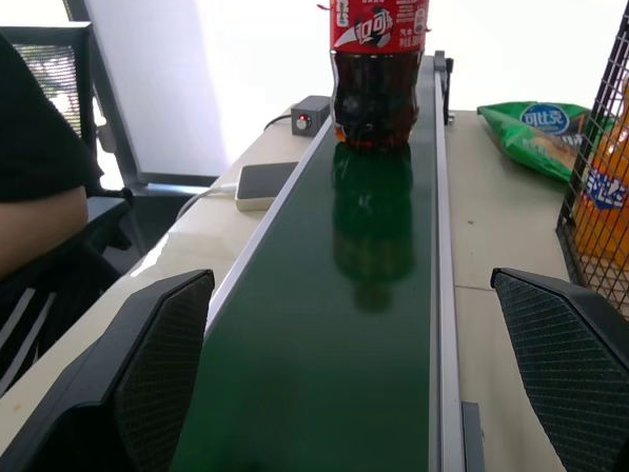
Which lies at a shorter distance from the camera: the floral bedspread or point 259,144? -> not in the image
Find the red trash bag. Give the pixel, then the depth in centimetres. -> not in view
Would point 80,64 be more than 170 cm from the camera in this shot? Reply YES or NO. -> NO
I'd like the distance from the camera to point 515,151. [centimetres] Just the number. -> 40.1
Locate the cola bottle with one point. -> 377,71
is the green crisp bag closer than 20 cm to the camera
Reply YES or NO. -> NO
